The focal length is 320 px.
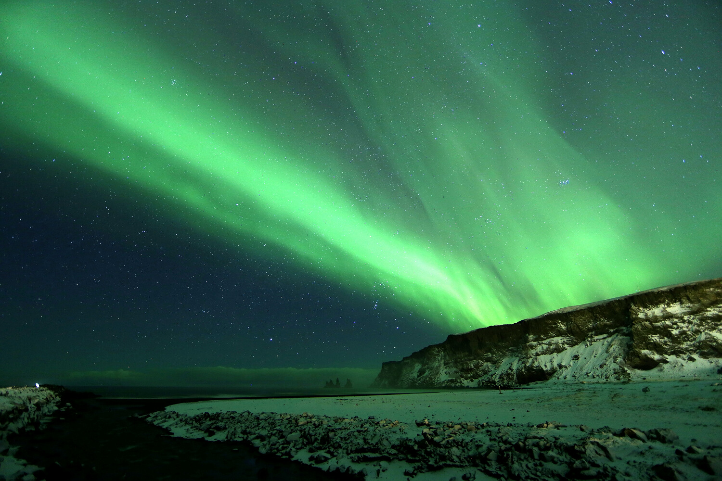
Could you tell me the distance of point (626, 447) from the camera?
37.2 feet

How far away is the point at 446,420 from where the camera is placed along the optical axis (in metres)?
20.3

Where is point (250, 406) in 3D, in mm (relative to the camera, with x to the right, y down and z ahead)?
(-12393, 18522, 35531)

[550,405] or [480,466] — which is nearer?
[480,466]

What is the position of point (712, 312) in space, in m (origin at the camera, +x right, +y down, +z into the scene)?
(60.54, 12.41, 54.84)

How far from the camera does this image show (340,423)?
69.6 ft

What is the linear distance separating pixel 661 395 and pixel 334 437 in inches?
1006

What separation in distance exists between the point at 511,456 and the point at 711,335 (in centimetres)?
6549

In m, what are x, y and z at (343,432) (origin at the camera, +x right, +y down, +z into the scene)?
(-1.00, 10.93, 18.08)

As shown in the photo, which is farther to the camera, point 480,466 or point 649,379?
point 649,379

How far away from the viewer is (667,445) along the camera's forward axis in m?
11.4

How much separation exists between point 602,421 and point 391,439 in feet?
37.4

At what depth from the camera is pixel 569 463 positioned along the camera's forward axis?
10.7 metres

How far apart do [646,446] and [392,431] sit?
11.0m

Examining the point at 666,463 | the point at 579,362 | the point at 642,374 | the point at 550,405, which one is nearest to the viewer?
the point at 666,463

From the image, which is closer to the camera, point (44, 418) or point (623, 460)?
point (623, 460)

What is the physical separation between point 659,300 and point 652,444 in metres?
68.8

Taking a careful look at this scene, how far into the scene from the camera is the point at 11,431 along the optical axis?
71.3ft

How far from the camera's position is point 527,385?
68062mm

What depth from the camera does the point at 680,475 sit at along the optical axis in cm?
933

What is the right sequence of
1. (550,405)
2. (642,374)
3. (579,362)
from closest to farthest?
(550,405) < (642,374) < (579,362)

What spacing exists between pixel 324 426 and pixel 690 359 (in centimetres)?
6299

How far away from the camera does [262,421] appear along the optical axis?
2397cm
